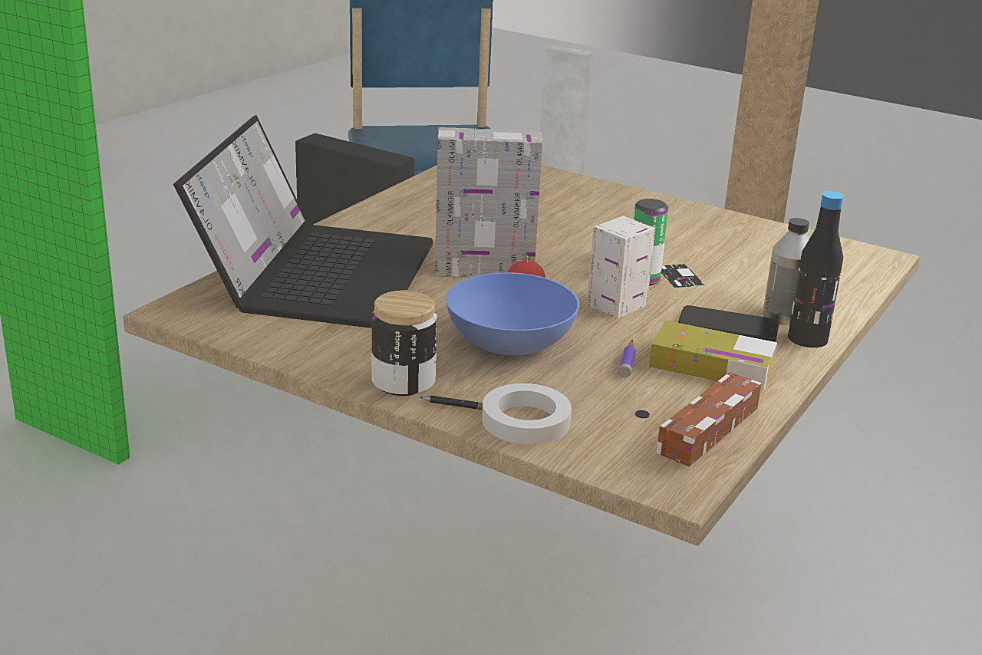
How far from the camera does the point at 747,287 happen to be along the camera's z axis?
2.059 m

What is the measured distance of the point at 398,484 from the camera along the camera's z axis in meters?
2.932

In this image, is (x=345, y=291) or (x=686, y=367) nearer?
(x=686, y=367)

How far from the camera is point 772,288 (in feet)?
6.329

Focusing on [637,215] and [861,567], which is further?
[861,567]

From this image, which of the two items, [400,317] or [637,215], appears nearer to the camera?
[400,317]

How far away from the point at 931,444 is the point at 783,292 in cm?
148.3

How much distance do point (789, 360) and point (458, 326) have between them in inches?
19.19

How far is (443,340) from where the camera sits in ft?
6.050

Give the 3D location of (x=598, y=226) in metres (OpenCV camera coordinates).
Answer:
(0.163, -0.153, 1.913)

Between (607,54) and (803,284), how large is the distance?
16.034 feet

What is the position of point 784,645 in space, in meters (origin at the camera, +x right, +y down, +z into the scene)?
(0.580, 0.628, 2.487)

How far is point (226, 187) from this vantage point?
1950 millimetres

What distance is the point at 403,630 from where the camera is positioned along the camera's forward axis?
8.129ft

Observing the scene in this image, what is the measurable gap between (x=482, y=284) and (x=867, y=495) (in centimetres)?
147.8

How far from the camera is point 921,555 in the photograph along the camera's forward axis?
2.770 metres

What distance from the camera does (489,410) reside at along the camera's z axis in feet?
5.327
